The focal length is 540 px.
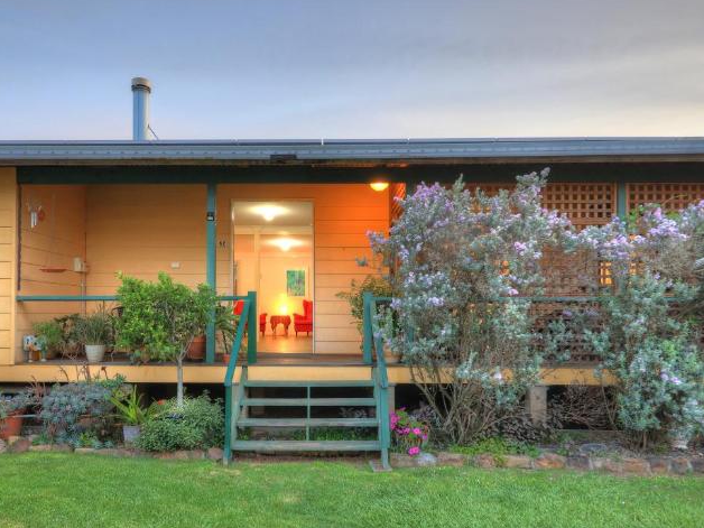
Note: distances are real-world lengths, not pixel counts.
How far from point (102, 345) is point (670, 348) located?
5563 mm

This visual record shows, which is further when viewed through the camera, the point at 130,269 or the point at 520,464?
the point at 130,269

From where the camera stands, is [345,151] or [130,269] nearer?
[345,151]

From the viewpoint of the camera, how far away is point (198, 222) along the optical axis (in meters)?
8.09

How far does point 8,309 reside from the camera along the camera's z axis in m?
5.70

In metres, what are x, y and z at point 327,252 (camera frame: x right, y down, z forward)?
(-0.38, -0.17, 8.12)

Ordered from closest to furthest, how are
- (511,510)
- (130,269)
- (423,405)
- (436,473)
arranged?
(511,510) → (436,473) → (423,405) → (130,269)

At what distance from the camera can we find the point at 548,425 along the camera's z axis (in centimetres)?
542

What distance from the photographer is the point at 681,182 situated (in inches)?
242

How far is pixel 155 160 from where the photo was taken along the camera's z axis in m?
5.53

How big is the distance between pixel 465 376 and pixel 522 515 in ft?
4.58

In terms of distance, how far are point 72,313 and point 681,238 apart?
696 centimetres

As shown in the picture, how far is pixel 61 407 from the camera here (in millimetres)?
4981

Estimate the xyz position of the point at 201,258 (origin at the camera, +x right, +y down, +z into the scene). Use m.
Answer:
(-2.29, -0.09, 8.04)

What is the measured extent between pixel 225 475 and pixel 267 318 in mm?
6530

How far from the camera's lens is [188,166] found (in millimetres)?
5957

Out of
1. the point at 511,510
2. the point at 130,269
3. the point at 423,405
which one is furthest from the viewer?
the point at 130,269

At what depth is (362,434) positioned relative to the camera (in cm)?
515

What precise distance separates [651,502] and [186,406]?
3808mm

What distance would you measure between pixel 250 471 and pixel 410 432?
1434 millimetres

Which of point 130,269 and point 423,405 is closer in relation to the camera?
point 423,405

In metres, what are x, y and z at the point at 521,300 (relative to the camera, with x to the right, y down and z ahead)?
(1.46, 0.32, 4.80)

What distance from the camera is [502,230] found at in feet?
15.8
